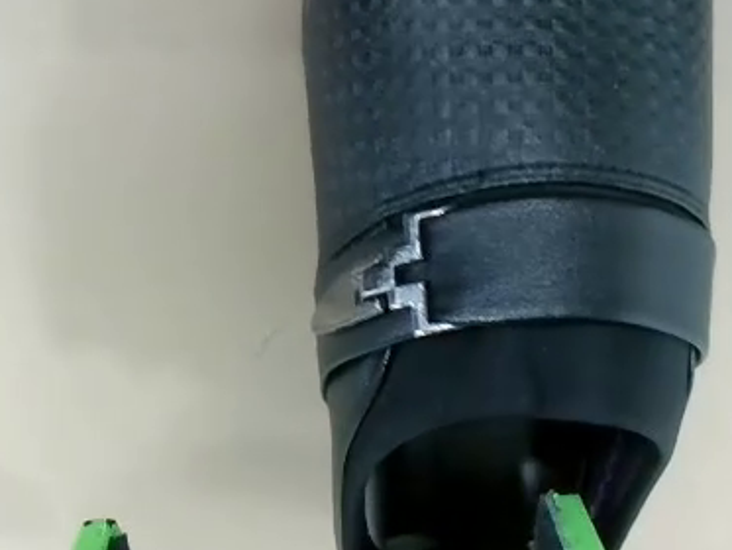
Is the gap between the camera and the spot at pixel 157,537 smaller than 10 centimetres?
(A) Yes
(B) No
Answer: (B)
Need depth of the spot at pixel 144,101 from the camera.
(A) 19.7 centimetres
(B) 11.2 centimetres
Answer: (A)
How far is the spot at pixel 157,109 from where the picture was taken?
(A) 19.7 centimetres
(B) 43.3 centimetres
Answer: (A)
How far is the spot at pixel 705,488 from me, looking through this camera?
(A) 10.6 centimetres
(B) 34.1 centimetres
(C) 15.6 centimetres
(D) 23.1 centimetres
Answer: (D)
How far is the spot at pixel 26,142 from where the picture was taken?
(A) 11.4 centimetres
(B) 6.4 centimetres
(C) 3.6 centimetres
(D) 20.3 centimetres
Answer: (D)
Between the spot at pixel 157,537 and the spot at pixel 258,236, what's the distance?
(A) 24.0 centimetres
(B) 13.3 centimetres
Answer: (B)
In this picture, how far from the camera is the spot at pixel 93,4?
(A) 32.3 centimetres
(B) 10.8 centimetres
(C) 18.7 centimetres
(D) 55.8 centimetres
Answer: (C)
